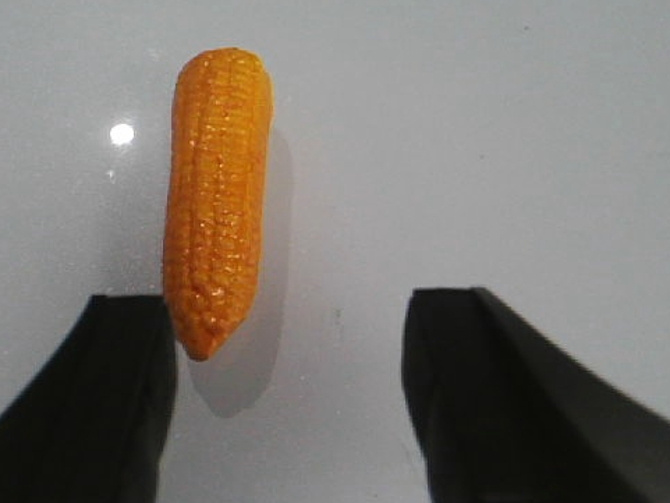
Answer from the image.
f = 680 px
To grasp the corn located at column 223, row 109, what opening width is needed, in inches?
It's about 1.5 inches across.
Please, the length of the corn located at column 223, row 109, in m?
It's 0.132 metres long.
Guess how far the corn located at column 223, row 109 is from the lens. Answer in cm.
Maybe 28.9 centimetres.
